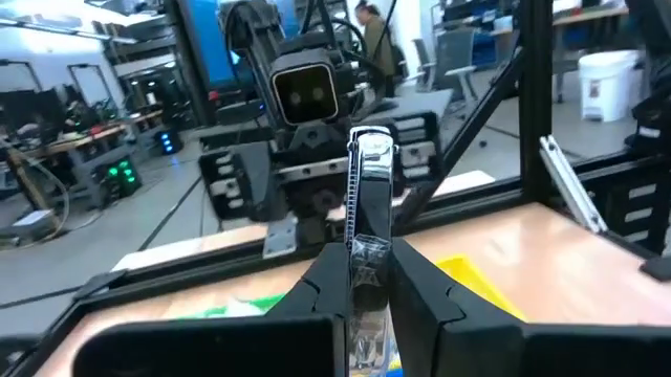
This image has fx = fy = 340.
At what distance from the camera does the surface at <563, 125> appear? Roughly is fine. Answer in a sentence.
That's 3.3 metres.
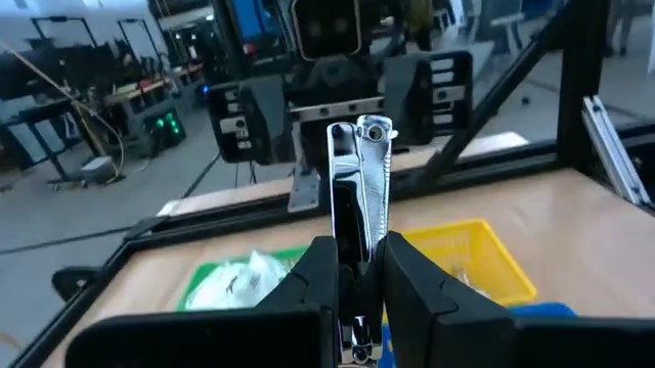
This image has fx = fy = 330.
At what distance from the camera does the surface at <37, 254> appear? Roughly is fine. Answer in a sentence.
That's 2.6 metres.
